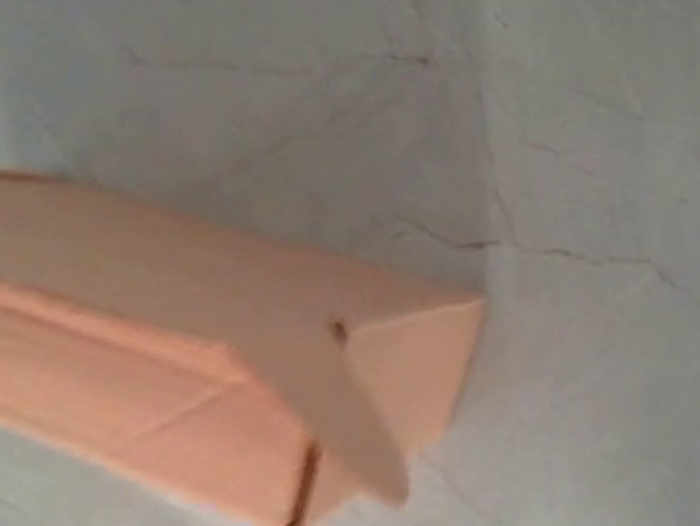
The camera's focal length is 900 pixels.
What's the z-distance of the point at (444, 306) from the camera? 8.7 inches
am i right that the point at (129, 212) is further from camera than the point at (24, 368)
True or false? True
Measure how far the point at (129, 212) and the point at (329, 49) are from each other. 3.0 inches
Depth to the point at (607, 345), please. 9.4 inches
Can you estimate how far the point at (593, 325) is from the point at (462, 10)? 3.7 inches
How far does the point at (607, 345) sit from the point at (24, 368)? 5.8 inches
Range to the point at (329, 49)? 10.6 inches
